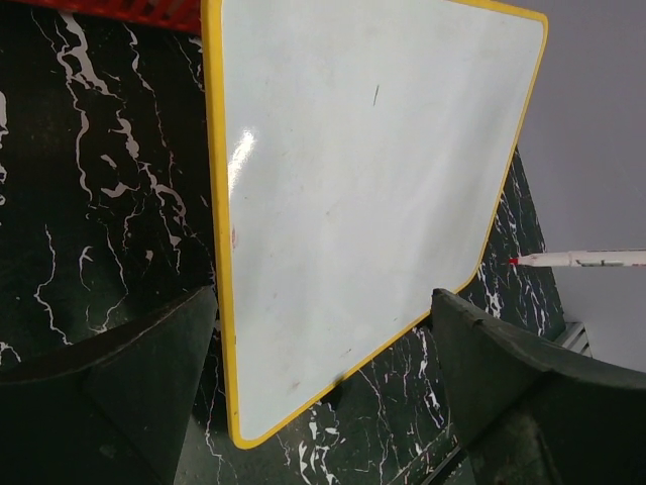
deeper object, the spot at 108,72 vs the spot at 382,357 = The spot at 382,357.
the spot at 173,131 camera distance = 11.7 inches.
viewer distance to the spot at 610,75 = 26.1 inches.
the spot at 322,49 camera range = 7.0 inches.
the spot at 384,159 distance from lens = 9.6 inches.
distance the spot at 264,270 to the spot at 108,72 = 7.6 inches.
